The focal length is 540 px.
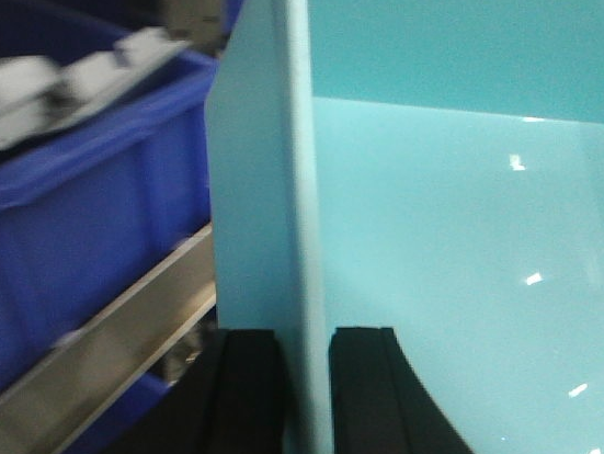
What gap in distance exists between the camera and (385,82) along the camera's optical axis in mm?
236

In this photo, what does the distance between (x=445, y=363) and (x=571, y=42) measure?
0.478 ft

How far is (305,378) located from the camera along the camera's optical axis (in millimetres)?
93

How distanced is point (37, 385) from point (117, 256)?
4.55 inches

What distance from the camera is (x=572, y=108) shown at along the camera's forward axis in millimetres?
261

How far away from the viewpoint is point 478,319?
0.728 feet

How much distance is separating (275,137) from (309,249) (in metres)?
0.031

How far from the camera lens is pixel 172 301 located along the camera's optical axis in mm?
548

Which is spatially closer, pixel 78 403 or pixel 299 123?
pixel 299 123

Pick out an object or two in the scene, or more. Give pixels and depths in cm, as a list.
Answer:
- dark bin (67, 210): 38.7 cm
- pale bin (483, 242): 23.2 cm
- steel rail (100, 353): 48.0 cm

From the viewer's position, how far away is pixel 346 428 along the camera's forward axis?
7.7 cm

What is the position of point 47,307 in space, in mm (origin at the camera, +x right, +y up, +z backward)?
(-191, -60, -407)

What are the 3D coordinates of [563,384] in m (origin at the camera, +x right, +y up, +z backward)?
(0.106, -0.063, -0.223)

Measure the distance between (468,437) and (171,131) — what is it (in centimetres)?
34.0

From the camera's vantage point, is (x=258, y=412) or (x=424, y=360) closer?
(x=258, y=412)

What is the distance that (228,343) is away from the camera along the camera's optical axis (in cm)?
10.2

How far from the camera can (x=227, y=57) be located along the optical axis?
189mm

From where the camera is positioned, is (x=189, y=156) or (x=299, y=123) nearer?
(x=299, y=123)
